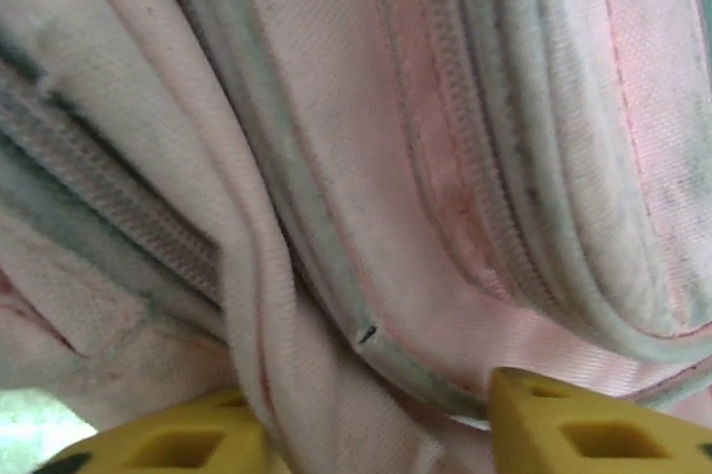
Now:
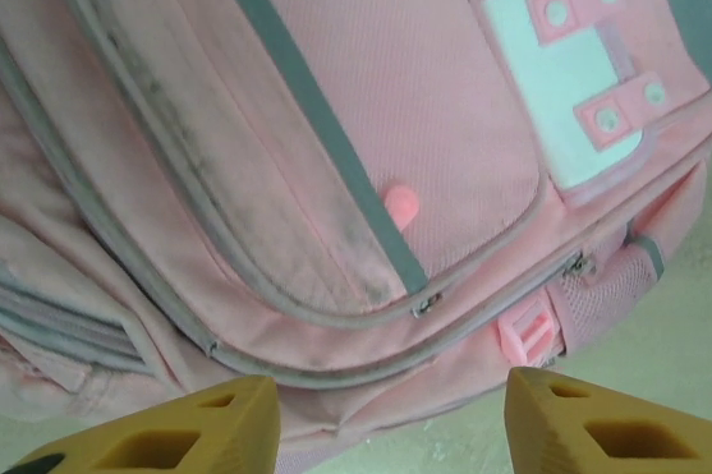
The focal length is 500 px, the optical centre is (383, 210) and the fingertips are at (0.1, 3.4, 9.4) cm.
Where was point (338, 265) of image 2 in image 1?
[655, 229]
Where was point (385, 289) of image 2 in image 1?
out of view
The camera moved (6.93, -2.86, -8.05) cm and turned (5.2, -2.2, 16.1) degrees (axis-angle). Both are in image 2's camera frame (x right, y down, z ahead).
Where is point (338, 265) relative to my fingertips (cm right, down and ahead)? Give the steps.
In image 1: (655, 229)
Lens distortion: small
Without the rotation = (655, 229) rotated by (-5.2, 2.2, -16.1) degrees = (681, 194)
Disparity in x = 681 - 338 = 343 px
Pixels from centre = 681 - 383 = 298 px
Depth = (focal length * move right - pixels from centre * move ahead) / disparity = (500 * 6.93 - 298 * (-8.05)) / 343 = (3465 - (-2398.9)) / 343 = 5863.9 / 343 = 17.1 cm
Right of the camera = (x - centre x) * depth / focal length = (338 - 383) * 17.1 / 500 = -1.5 cm
Down from the camera = (y - centre y) * depth / focal length = (265 - 210) * 17.1 / 500 = 1.9 cm
Offset = (right, down, depth) - fingertips = (-1.5, 1.9, 17.1) - (0.1, 3.4, 9.4) = (-1.6, -1.5, 7.7) cm
Between the fingers? no
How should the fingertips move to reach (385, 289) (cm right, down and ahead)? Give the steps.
In image 1: out of view, so can't triangulate
Depth: about 18.2 cm
Right of the camera = (x - centre x) * depth / focal length = (385 - 383) * 18.2 / 500 = 0.1 cm
Down from the camera = (y - centre y) * depth / focal length = (289 - 210) * 18.2 / 500 = 2.9 cm
Offset = (right, down, depth) - fingertips = (0.1, 2.9, 18.2) - (0.1, 3.4, 9.4) = (0.0, -0.5, 8.8) cm
Between the fingers? no
